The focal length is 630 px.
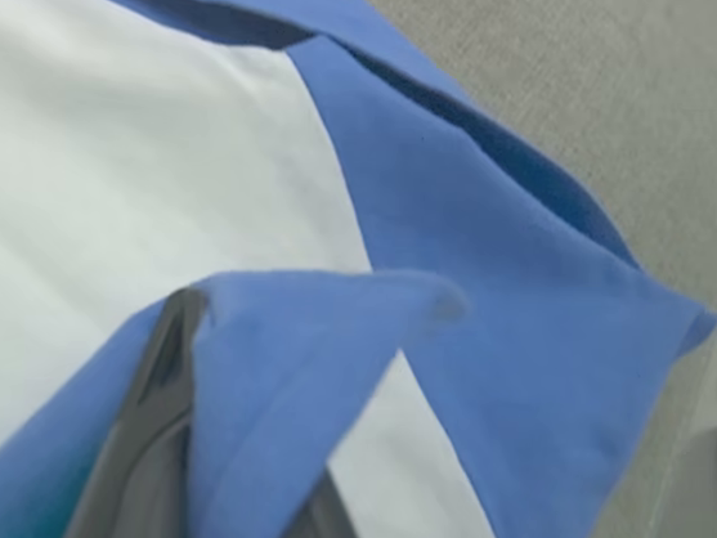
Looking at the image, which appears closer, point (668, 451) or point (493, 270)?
point (493, 270)

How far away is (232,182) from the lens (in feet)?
0.54

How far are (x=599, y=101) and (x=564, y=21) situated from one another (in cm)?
3.8

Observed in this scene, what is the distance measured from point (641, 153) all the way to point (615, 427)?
11.6cm

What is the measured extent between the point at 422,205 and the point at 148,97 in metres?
0.08

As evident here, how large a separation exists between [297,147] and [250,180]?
17 mm

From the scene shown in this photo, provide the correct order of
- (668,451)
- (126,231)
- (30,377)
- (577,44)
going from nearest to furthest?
1. (30,377)
2. (126,231)
3. (668,451)
4. (577,44)

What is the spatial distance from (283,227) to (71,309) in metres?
0.06

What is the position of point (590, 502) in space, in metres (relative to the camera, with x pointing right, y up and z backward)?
(0.055, -0.057, -0.173)

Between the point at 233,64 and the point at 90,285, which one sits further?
the point at 233,64

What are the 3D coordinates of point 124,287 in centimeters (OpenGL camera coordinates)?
(-5.3, -0.4, -13.7)

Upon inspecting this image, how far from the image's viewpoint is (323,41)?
7.13 inches

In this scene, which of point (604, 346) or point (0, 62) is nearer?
point (0, 62)

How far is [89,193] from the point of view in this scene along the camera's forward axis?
0.463 ft

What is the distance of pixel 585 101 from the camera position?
253mm

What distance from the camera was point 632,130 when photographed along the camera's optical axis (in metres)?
0.26

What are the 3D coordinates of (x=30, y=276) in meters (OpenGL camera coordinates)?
(-0.071, -0.002, -0.127)

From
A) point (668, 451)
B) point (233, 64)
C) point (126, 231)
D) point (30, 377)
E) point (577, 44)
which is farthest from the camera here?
point (577, 44)

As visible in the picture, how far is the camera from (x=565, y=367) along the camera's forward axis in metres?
0.18

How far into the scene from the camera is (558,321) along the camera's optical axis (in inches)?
7.40

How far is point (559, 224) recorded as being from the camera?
7.50 inches

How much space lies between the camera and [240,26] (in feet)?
0.62

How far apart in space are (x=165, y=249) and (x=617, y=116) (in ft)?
0.60
